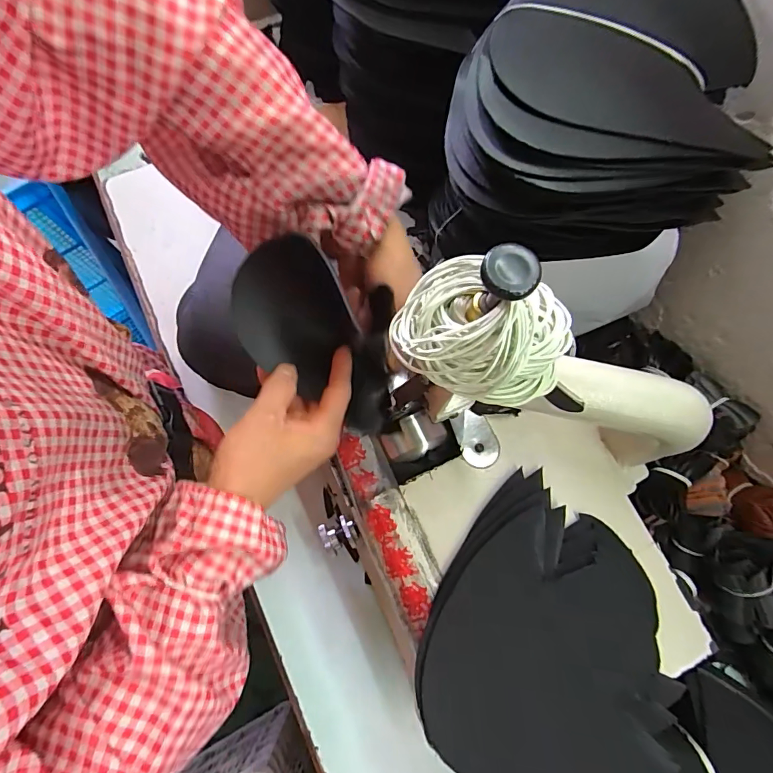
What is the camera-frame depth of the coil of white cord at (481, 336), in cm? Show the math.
Edges: (389, 328), (571, 329)
Actual size across the line of sight ≈ 8.7 cm
Size in pixels = √((571 − 389)² + (329 − 328)²) = 182 px
Focal length ≈ 430 px
Distance = focal length × actual size ÷ size in pixels = 430 × 8.7 ÷ 182 = 20.6 cm
